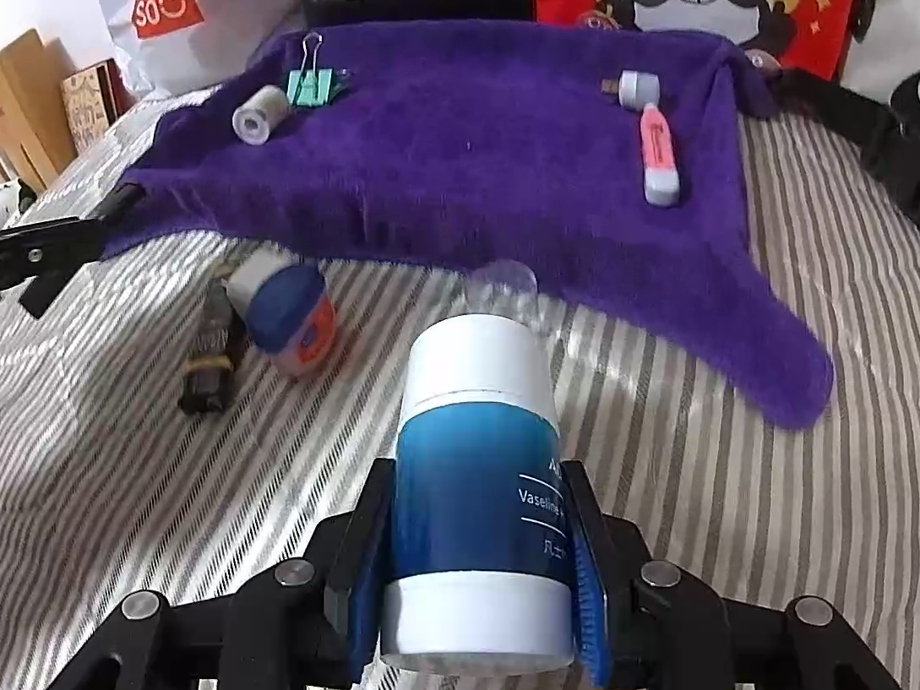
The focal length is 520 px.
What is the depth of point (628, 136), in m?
0.261
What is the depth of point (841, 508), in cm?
13.6
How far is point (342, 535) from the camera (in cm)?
8.4
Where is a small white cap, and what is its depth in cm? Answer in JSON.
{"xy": [474, 357], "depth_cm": 10.6}
